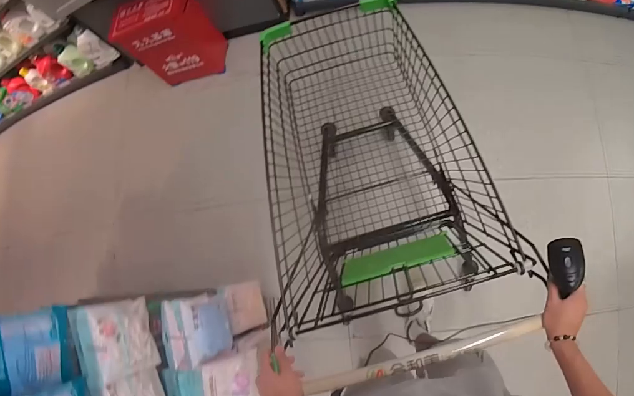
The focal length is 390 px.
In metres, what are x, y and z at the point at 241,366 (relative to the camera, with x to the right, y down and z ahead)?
(-0.209, 0.419, 0.911)

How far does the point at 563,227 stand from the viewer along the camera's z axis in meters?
1.502

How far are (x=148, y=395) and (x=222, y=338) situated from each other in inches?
11.64

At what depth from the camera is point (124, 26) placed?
1383mm

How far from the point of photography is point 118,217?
192.8 centimetres

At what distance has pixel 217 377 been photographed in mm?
812

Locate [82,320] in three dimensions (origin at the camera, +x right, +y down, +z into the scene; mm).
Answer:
(-414, 184, 551)

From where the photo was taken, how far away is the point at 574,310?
0.494 meters

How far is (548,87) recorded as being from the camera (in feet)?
5.397

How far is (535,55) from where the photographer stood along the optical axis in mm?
1681

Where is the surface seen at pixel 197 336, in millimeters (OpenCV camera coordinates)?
(-283, 299, 814)

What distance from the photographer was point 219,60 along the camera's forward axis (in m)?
1.821

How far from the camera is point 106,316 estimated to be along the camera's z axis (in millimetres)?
601
